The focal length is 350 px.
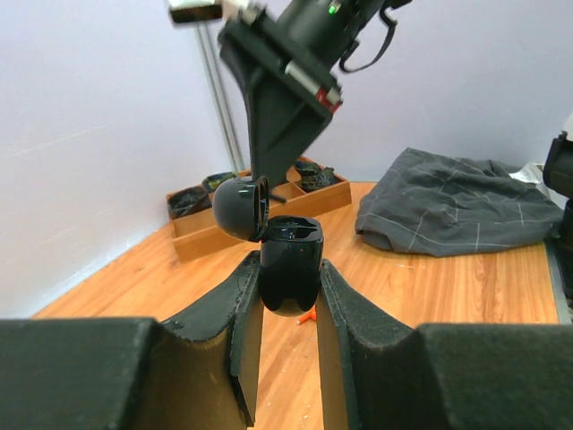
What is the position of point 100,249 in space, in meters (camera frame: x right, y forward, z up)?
(-0.383, 0.696, -0.063)

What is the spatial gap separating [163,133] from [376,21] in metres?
0.525

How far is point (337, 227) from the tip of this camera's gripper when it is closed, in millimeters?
487

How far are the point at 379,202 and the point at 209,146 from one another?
1.861ft

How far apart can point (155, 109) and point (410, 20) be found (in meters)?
0.571

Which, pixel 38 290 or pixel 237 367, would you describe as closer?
pixel 237 367

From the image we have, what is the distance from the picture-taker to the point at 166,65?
0.809 metres

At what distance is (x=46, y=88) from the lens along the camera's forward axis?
0.590 metres

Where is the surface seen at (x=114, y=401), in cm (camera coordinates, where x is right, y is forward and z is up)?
(-1.7, 3.2, -1.7)

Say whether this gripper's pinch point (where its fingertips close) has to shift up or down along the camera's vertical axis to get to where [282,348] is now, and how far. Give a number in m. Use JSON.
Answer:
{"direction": "down", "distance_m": 0.132}

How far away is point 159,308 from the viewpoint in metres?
0.515

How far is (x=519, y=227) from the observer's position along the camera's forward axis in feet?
1.572

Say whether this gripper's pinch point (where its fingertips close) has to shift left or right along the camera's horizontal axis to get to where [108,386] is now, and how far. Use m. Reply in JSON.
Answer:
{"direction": "left", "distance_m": 0.016}

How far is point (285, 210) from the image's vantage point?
2.152 ft

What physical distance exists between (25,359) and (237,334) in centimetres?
4.9

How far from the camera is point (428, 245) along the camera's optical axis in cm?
50.5

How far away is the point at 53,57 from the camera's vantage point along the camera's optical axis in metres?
0.597

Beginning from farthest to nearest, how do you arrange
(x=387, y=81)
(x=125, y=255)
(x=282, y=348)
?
(x=387, y=81) > (x=125, y=255) > (x=282, y=348)

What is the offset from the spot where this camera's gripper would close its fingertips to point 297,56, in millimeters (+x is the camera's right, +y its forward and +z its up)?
(5, 96, 132)

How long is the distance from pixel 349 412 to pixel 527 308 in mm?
415

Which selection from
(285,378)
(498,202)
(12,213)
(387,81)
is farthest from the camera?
(387,81)

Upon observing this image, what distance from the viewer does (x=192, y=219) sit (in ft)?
2.248

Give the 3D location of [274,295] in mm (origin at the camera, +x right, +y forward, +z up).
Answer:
(-6, 114, -25)

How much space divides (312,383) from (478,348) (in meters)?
0.359

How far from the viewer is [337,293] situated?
9.9cm

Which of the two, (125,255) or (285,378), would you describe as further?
(125,255)

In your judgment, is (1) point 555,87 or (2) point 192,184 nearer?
(1) point 555,87
